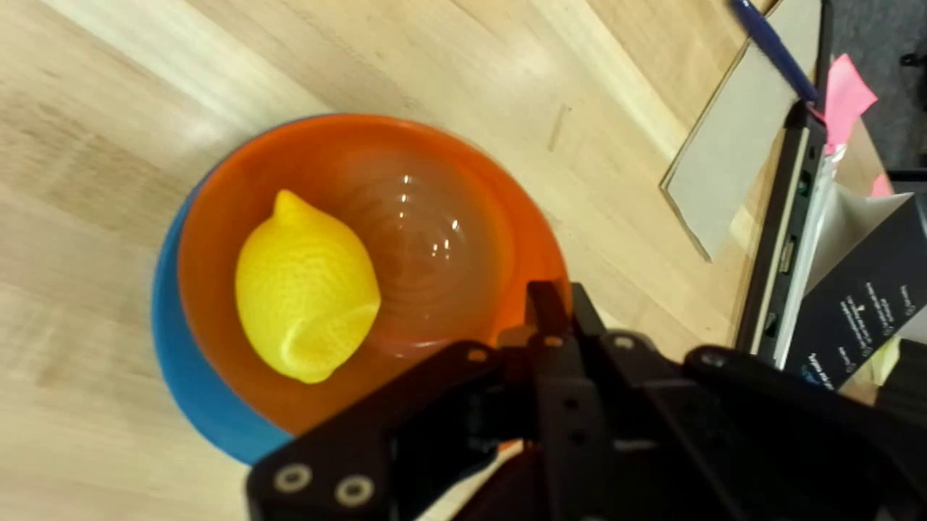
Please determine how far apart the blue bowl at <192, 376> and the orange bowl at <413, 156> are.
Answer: approx 0.097 meters
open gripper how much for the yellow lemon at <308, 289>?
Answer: roughly 0.047 meters
